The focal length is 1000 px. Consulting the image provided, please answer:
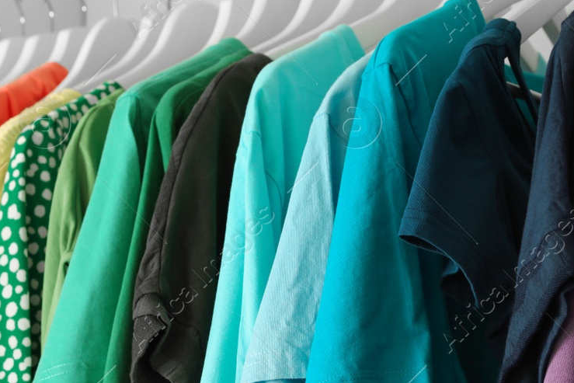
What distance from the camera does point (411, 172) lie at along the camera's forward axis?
91 centimetres

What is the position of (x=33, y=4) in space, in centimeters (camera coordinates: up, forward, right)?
(39, 210, -53)

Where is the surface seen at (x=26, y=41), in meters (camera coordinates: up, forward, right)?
(0.22, 1.48, -0.39)

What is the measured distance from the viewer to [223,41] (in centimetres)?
119

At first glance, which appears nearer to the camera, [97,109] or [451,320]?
[451,320]

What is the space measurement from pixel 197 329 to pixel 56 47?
674 mm

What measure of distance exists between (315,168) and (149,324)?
0.20m

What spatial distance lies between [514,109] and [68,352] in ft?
1.52

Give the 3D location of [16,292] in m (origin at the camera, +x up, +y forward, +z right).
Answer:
(-0.10, 1.01, -0.28)

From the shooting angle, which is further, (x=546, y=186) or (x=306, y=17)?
(x=306, y=17)

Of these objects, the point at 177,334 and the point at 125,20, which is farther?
the point at 125,20

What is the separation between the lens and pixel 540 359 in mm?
780

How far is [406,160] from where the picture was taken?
91 centimetres

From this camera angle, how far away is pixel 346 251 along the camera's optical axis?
833mm

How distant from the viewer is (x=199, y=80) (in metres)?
1.08

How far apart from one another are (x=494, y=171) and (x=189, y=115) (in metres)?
0.31

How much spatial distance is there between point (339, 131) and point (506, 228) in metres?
0.18

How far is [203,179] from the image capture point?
38.0 inches

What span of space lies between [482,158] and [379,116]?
0.10 m

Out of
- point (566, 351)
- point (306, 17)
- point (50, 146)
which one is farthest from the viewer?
point (306, 17)

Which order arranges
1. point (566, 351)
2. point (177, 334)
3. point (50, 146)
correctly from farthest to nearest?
1. point (50, 146)
2. point (177, 334)
3. point (566, 351)

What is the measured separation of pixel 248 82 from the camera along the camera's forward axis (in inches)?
41.4

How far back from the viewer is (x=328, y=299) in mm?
816
